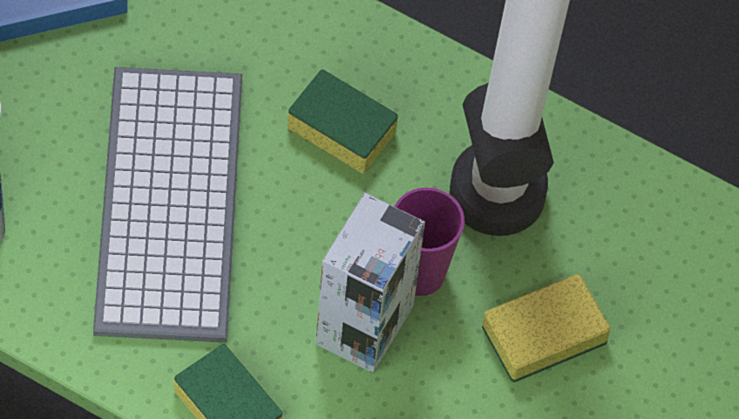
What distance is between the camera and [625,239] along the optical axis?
3.308 m

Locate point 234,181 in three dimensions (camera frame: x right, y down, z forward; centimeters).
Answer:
(-13.4, -2.8, 330.3)

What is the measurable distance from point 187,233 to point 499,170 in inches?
12.57

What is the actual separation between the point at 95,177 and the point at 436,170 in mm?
342

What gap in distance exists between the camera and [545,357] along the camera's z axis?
320.6 cm

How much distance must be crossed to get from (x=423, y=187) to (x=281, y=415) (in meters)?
0.307

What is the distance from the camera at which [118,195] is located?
3.283m

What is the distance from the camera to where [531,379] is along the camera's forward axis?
127.04 inches

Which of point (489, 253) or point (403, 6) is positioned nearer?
point (489, 253)

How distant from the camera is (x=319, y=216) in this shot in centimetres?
330.3

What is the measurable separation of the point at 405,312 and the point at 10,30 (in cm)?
50.8

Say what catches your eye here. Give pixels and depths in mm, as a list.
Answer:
- cup (435, 235): 3253 mm

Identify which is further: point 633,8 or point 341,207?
point 633,8

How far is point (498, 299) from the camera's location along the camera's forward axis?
10.721 ft

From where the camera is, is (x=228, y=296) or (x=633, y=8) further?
(x=633, y=8)

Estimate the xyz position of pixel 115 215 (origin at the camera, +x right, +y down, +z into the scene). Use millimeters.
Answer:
(-251, 6, 3273)

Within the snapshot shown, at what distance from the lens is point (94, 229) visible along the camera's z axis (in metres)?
3.283

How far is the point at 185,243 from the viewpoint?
326.4 centimetres
